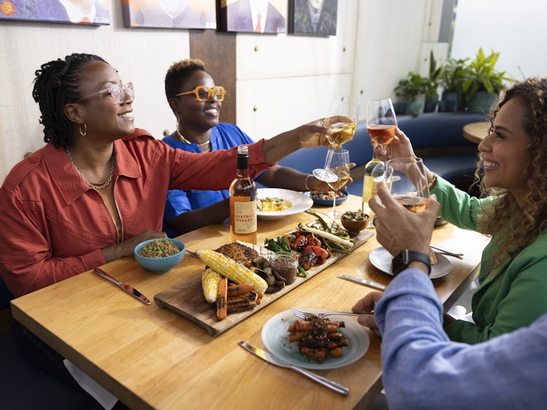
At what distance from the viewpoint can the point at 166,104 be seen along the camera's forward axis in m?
3.23

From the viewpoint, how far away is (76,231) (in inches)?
76.7

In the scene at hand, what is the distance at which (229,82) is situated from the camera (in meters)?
3.70

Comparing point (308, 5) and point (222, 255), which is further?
point (308, 5)

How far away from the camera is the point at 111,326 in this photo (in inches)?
53.4

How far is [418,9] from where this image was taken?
5935 millimetres

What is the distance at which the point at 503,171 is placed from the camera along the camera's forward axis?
1505mm

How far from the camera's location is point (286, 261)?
5.22ft

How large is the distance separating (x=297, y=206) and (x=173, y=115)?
1462 mm

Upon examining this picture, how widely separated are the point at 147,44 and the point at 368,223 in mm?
1965

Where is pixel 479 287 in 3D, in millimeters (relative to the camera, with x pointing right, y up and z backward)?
(695, -278, -1501)

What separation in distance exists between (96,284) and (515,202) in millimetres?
1553

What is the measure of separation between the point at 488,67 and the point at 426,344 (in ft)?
18.8

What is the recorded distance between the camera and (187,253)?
1.87 meters

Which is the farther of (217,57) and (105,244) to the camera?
(217,57)

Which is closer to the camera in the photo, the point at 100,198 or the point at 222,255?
the point at 222,255

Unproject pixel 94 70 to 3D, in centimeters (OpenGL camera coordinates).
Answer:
(-83, 62, -204)

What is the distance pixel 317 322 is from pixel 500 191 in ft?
3.20

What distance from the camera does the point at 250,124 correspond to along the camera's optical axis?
159 inches

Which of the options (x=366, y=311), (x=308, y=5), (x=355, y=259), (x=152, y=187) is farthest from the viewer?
(x=308, y=5)

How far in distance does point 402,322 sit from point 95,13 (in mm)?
2539

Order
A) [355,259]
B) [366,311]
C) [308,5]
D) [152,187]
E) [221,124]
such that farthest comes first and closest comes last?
[308,5] > [221,124] > [152,187] > [355,259] > [366,311]

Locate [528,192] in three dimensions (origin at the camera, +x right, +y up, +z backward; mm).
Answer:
(849, 42, -1485)
